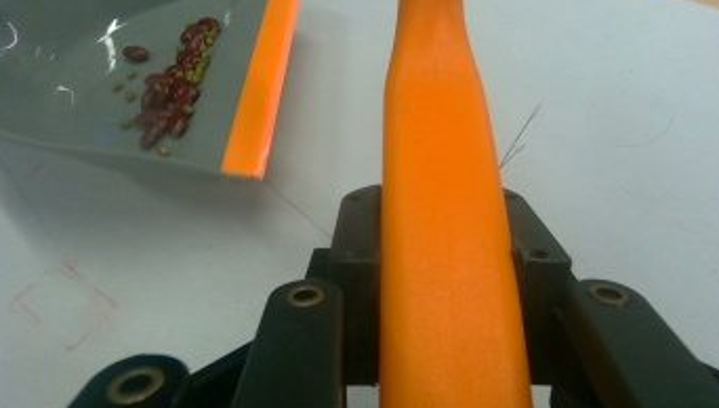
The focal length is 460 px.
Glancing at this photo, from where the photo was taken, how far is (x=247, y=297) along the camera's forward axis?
199 millimetres

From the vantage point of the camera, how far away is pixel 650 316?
0.06 metres

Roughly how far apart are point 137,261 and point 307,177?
0.288 ft

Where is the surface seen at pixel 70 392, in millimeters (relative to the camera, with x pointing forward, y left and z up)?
(182, 110, -72)

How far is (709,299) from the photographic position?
0.17 m

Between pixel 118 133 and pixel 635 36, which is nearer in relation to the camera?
pixel 118 133

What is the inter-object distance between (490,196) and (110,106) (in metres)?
0.23

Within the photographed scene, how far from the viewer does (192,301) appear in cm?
20.0

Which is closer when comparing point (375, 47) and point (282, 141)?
point (282, 141)

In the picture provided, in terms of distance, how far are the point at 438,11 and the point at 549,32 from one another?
222 millimetres

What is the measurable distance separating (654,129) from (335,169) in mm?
171

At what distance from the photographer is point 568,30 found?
0.958 feet

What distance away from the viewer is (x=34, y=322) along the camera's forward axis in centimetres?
20.2

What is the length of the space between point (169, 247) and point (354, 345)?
0.541ft

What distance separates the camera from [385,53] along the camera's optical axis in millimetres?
293

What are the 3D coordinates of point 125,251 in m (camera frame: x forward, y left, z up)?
(0.220, 0.109, -0.022)

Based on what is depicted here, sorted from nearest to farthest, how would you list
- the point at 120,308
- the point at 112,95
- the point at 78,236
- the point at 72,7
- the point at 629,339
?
the point at 629,339 → the point at 120,308 → the point at 78,236 → the point at 112,95 → the point at 72,7

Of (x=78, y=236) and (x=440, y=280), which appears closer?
(x=440, y=280)

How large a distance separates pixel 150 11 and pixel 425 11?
0.785ft

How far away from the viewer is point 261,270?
0.677ft

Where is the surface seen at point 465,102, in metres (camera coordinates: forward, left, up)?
(0.094, -0.022, 0.021)

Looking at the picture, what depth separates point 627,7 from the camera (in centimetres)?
30.2

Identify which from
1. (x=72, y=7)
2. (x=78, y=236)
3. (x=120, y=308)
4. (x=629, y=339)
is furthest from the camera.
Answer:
(x=72, y=7)
